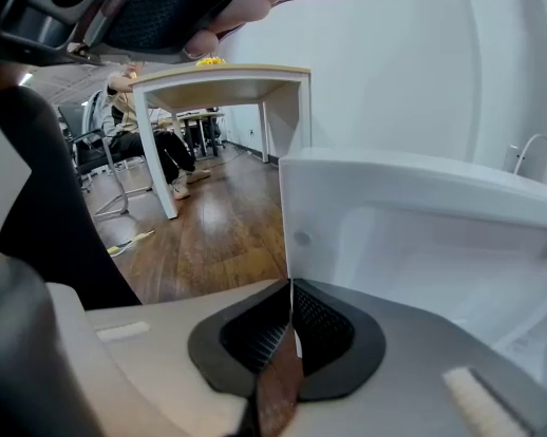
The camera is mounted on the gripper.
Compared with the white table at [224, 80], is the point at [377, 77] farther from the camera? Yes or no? No
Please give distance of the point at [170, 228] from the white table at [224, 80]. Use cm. Estimated: 78.5 cm.
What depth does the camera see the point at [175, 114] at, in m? I'd estimate 1.236 m.
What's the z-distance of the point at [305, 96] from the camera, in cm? About 77.0 cm.
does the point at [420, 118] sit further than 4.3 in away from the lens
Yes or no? Yes
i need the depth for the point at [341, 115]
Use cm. Looks like 40.0 cm.
